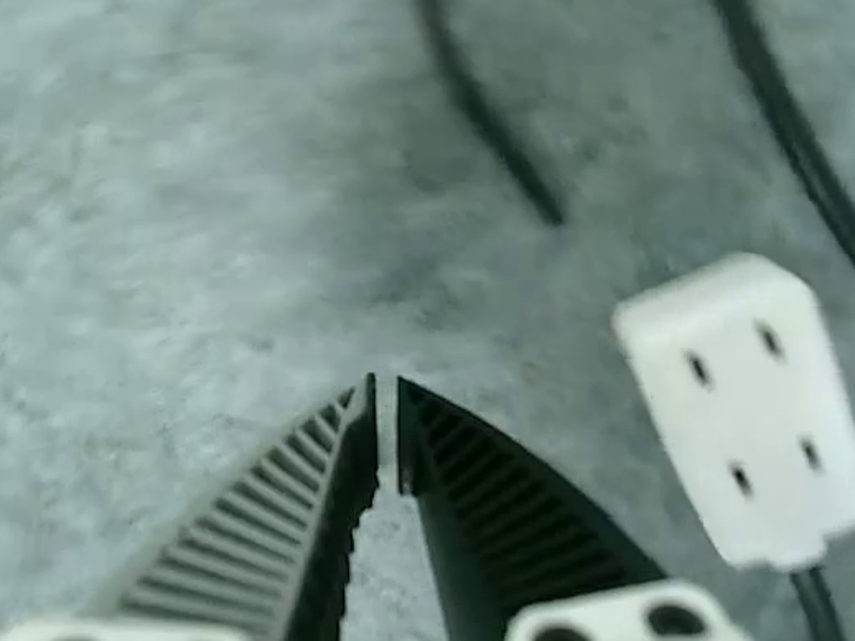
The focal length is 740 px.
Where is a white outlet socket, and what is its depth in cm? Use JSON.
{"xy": [747, 409], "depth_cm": 12.0}
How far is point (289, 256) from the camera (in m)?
0.14
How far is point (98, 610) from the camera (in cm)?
7.3
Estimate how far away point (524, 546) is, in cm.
8.3
